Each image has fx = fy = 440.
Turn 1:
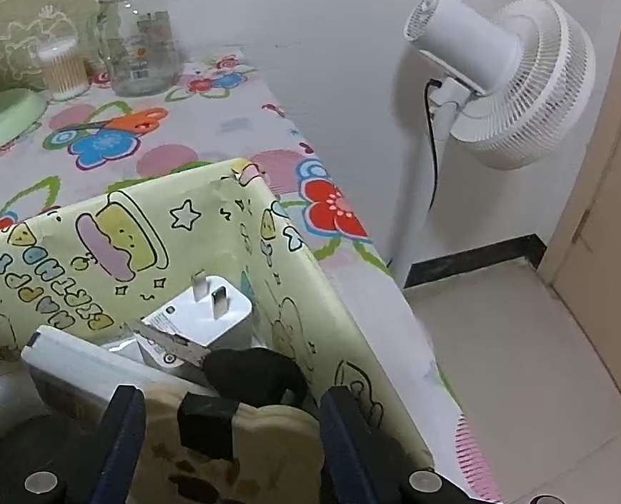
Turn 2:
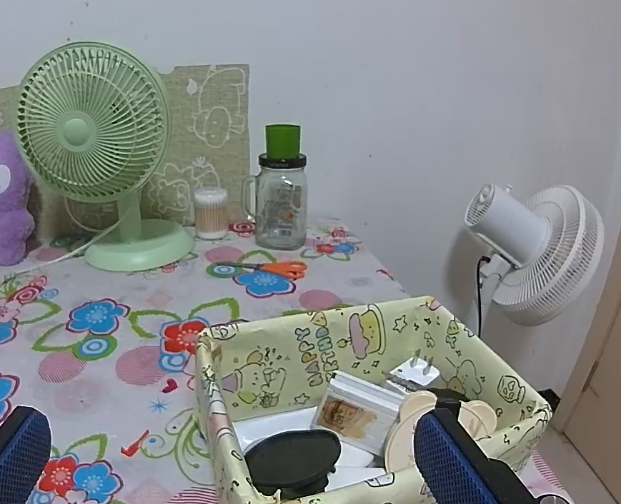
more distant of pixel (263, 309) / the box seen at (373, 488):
Pixel (263, 309).
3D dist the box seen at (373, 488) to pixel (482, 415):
4.5 inches.
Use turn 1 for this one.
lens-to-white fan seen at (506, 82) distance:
21.4 inches.
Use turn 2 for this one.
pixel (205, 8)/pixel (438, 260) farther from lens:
Pixel (438, 260).
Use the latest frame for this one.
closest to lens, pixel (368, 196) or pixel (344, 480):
Pixel (344, 480).
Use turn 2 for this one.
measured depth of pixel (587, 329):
46.8 inches.
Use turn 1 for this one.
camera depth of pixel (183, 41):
22.3 inches.
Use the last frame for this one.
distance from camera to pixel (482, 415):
10.2 inches.
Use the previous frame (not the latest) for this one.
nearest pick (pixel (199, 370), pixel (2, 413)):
Pixel (199, 370).
